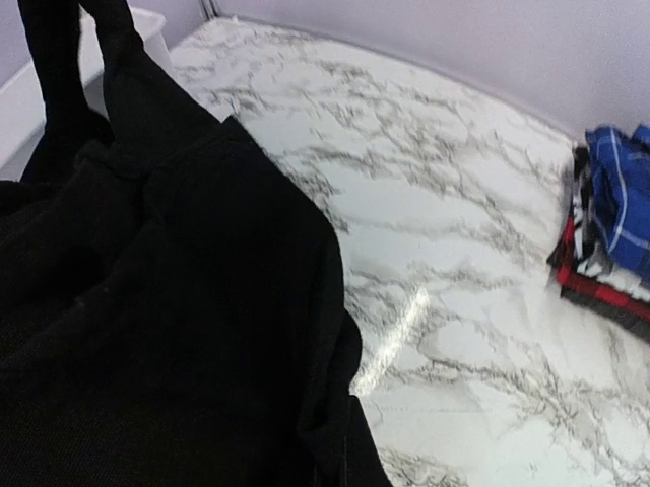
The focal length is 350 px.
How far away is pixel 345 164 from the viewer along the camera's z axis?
43.0cm

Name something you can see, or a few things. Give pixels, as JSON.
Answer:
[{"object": "folded plaid shirts", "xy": [609, 218]}]

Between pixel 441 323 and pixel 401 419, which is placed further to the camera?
pixel 441 323

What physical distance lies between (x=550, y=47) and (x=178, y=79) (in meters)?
0.616

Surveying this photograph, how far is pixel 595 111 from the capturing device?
14.76 inches

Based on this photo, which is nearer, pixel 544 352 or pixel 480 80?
pixel 544 352

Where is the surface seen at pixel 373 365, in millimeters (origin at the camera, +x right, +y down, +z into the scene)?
(54, 120, 320)

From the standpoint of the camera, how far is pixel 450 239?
37.0cm

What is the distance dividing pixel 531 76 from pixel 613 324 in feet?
1.187

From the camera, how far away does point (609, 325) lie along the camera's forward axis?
0.298m

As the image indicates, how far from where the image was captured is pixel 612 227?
0.213 metres

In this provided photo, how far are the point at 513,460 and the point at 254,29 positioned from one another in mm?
802

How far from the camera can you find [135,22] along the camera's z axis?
406 mm

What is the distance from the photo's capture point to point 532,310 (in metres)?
0.322

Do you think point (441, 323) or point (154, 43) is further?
point (154, 43)

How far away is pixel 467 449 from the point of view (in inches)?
10.66

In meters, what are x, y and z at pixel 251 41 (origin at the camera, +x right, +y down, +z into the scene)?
(-0.126, -0.386, 0.594)

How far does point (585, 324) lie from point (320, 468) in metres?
0.388
